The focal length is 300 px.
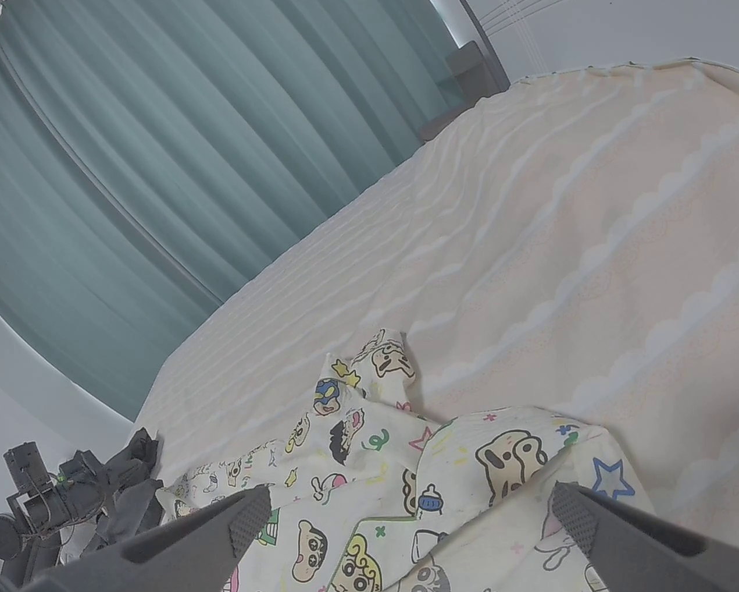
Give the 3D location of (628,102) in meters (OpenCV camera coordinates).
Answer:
(0.249, -0.208, 0.213)

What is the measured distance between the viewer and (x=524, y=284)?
0.24 meters

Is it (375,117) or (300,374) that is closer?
(300,374)

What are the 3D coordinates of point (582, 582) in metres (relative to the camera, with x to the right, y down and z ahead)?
(0.102, 0.137, 0.083)

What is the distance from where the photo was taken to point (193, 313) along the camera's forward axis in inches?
64.33

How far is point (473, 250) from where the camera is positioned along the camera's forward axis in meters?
0.34

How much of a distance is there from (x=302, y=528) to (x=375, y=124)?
1.45 metres

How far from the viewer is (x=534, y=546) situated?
113 mm

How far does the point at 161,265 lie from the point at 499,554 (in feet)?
6.02

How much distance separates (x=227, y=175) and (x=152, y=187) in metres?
0.40

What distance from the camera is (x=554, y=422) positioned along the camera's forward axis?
13.5 cm

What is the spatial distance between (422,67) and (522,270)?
135.6cm

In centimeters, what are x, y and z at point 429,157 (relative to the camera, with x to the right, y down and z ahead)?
(12.9, -31.5, 65.3)

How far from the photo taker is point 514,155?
313 millimetres

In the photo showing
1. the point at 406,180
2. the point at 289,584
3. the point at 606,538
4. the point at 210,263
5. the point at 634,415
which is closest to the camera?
the point at 606,538

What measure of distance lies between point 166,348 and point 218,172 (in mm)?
1147

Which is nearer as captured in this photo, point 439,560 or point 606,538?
point 606,538

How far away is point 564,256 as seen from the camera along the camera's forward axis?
0.686 feet

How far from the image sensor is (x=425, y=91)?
122.8 cm

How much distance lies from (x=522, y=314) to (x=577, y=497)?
0.18 metres

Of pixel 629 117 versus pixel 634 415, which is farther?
pixel 629 117

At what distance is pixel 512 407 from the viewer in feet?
0.59

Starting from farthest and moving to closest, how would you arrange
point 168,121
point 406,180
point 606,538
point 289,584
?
1. point 168,121
2. point 406,180
3. point 289,584
4. point 606,538
